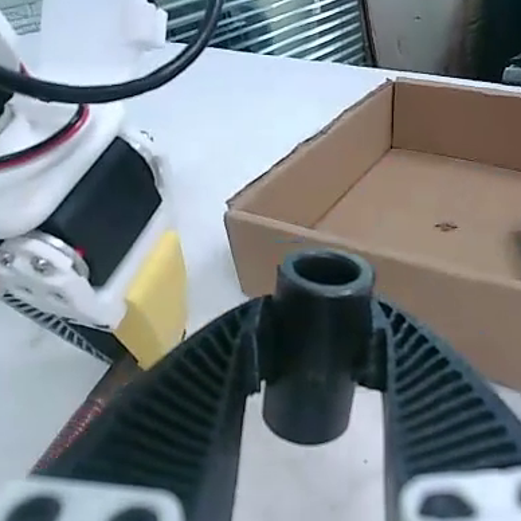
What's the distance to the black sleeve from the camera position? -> about 4.6 in
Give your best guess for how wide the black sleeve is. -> about 0.8 in
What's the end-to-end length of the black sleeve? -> about 1.6 in
